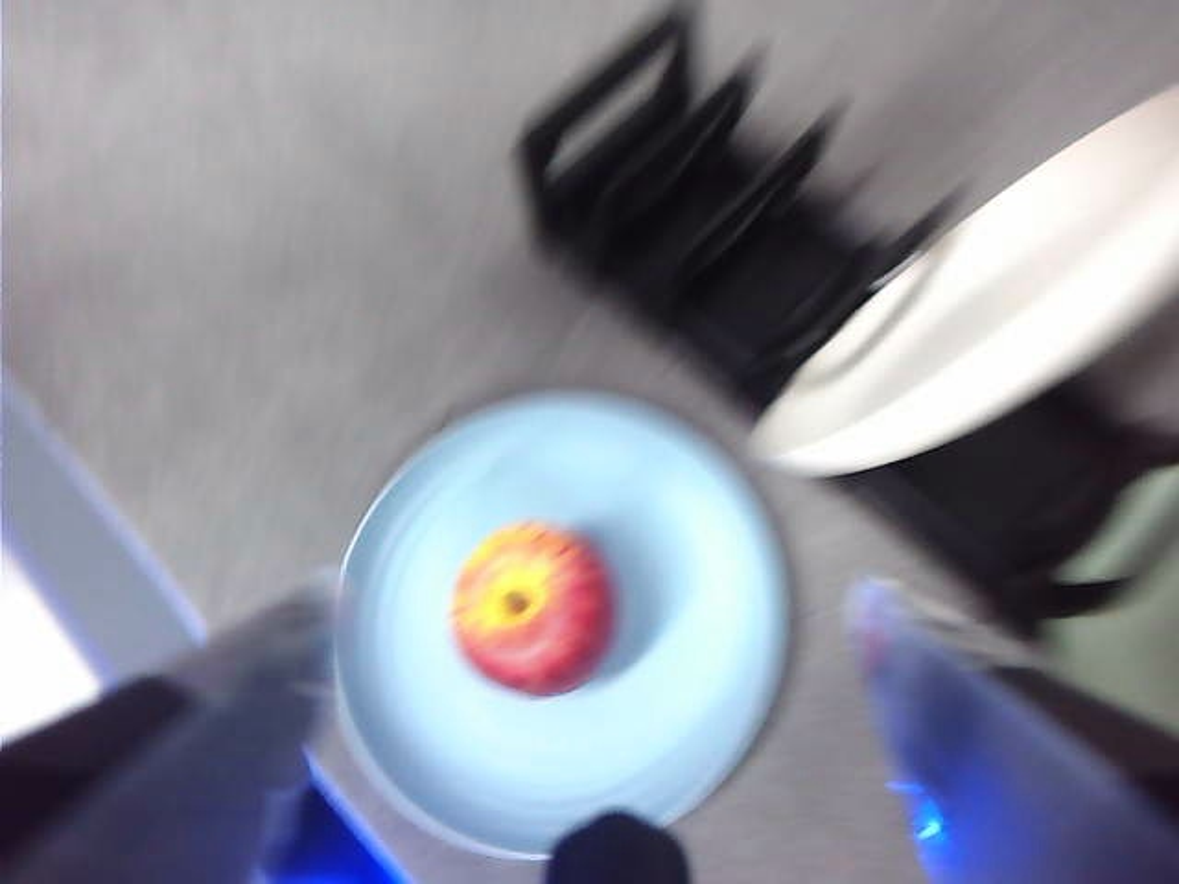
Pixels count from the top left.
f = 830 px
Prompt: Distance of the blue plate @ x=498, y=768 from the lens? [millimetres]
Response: ~362mm

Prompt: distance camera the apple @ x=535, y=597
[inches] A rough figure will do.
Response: ~13in

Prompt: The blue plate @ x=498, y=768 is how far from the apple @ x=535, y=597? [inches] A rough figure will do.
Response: ~4in

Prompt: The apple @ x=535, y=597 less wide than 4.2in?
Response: Yes

